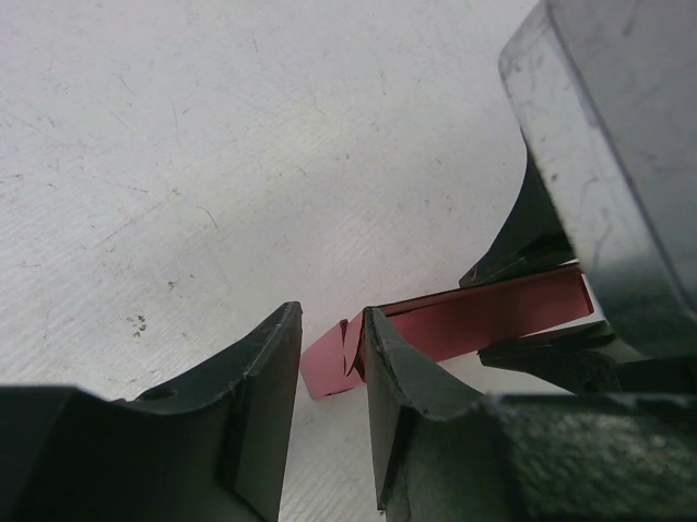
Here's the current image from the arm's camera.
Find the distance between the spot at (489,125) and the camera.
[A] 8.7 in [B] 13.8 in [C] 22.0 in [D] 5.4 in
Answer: B
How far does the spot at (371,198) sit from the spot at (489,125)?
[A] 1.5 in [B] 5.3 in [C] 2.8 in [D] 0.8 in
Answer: B
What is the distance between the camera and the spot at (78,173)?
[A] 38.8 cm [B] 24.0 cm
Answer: B
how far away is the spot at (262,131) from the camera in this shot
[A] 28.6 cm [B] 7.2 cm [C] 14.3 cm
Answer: A
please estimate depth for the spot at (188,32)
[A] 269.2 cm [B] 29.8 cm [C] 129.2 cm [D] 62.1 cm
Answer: B
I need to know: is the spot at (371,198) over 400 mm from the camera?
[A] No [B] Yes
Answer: A
